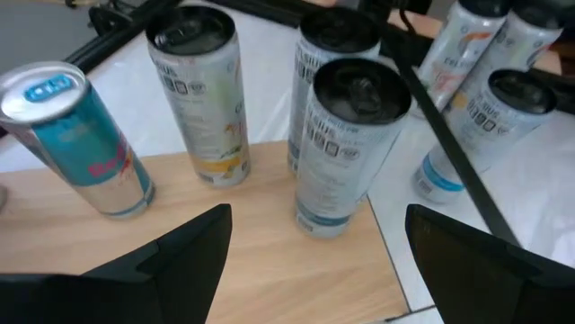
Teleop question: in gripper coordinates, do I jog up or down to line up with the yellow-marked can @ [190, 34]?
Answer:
Up
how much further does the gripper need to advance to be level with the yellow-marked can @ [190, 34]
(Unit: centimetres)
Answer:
10.1 cm
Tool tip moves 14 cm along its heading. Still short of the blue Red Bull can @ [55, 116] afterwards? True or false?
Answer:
False
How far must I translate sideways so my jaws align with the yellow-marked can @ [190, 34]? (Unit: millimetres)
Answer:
73 mm to the left
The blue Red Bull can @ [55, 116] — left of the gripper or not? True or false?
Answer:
True
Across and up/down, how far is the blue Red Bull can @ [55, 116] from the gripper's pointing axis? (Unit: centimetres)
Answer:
14.5 cm to the left; 2.5 cm up
